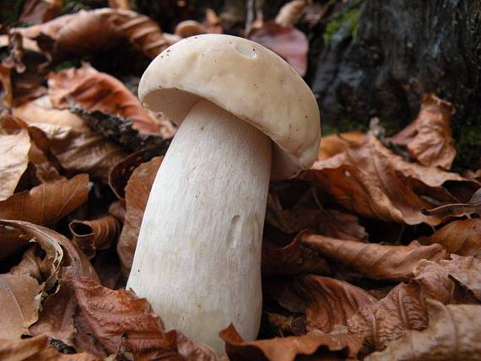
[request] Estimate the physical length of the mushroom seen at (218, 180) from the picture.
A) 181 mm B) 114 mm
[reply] B)
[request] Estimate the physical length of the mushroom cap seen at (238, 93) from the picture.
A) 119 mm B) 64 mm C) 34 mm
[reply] B)
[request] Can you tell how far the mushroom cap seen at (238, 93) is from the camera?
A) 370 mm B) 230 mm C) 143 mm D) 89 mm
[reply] B)
